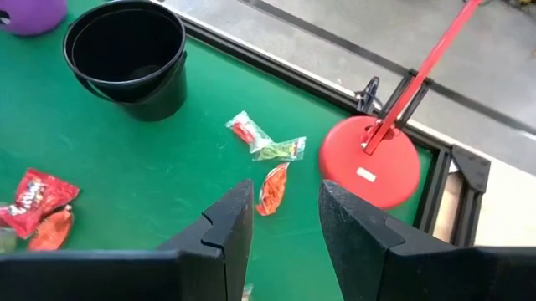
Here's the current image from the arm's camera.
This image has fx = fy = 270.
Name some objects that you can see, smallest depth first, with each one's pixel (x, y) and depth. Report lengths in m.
1. orange candy wrapper: [52, 232], 0.331 m
2. red candy packet: [38, 193], 0.351 m
3. orange candy wrapper: [273, 188], 0.371 m
4. red round base: [386, 178], 0.382 m
5. green wrapped candy: [292, 150], 0.405 m
6. red candy packet: [241, 124], 0.428 m
7. black bucket: [131, 55], 0.432 m

